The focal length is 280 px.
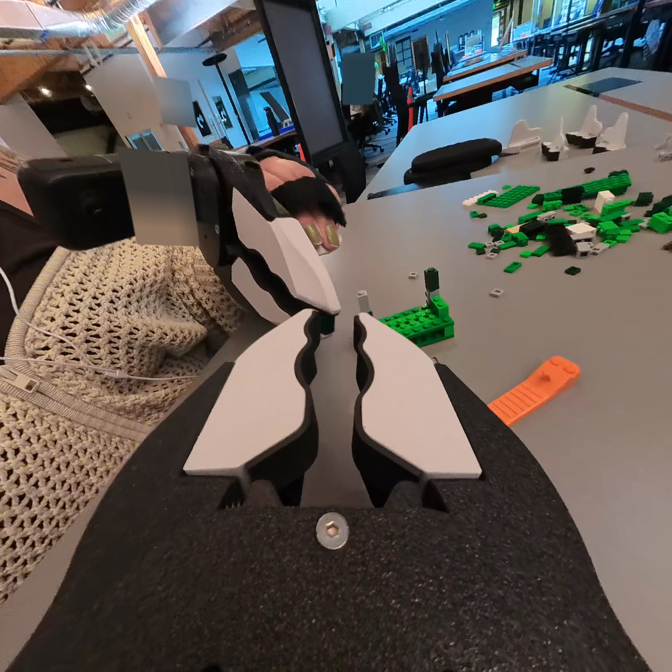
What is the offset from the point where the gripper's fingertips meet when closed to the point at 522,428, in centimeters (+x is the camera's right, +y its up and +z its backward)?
(10.4, -6.2, -1.5)

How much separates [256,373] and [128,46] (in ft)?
24.231

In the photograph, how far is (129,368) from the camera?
25.1 centimetres

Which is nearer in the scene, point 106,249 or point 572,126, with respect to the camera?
point 106,249

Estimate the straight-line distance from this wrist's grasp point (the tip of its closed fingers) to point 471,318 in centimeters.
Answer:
14.5

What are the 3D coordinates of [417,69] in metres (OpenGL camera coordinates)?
(1.017, 3.349, -3.538)

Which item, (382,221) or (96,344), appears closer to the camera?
(96,344)

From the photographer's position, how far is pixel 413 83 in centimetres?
358.0

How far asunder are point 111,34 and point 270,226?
7062mm

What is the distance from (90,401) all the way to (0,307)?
0.086 meters

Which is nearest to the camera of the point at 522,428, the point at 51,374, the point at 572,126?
the point at 522,428

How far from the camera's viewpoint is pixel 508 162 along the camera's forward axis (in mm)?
589

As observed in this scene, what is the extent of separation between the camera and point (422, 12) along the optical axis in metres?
4.870

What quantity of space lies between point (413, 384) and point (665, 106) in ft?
3.125

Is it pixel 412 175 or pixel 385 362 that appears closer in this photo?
pixel 385 362

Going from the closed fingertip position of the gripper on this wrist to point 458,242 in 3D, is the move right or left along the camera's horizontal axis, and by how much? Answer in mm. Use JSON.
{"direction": "right", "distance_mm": 146}

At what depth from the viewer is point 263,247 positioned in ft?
0.502

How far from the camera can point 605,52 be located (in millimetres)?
4285

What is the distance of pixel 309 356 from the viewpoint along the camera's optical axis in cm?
10.1

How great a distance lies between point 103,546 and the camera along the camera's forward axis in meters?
0.050

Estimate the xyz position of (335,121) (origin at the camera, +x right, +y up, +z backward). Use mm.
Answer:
(-1, 575, -758)

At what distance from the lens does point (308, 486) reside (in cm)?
16.7

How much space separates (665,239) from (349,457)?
0.322m

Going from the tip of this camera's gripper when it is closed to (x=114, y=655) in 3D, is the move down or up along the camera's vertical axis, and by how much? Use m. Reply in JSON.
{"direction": "down", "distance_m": 0.052}

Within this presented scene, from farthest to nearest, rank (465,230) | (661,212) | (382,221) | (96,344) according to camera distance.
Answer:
(382,221) → (465,230) → (661,212) → (96,344)

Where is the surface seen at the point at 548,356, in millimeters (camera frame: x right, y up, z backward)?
(142, -13, -188)

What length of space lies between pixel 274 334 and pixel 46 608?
20.8cm
